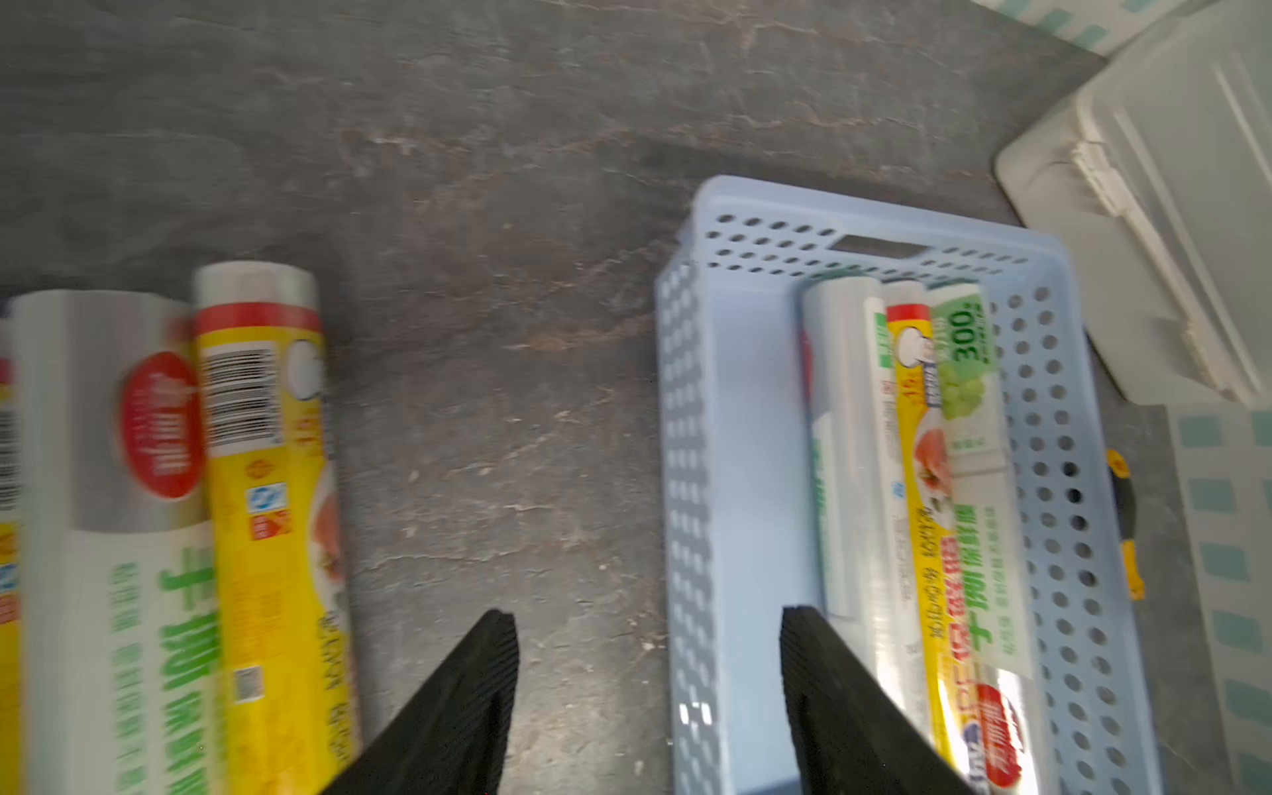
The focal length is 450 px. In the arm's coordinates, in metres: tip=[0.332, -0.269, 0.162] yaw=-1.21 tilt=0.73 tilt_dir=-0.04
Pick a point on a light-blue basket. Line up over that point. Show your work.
Light-blue basket: at (762, 233)
Going straight down, the gripper lands at: (546, 544)
Error right in the picture ~ 0.096 m
Error up in the picture ~ 0.148 m
Picture right, in the arm's axes = (cos(yaw), sin(yaw)) = (cos(-1.21), sin(-1.21)) = (0.353, -0.936)
Picture up, in the arm's axes = (-sin(yaw), cos(yaw)) = (0.936, 0.353)
Move = error right * picture right + error up * picture up = 0.096 * (0.353, -0.936) + 0.148 * (0.936, 0.353) = (0.172, -0.038) m
Target = tip + move = (0.332, -0.269) + (0.172, -0.038) = (0.504, -0.307) m
Length of the move = sqrt(0.172**2 + (-0.038)**2) = 0.176 m
Already lined up (within 0.02 m)? 0.176 >= 0.02, so no
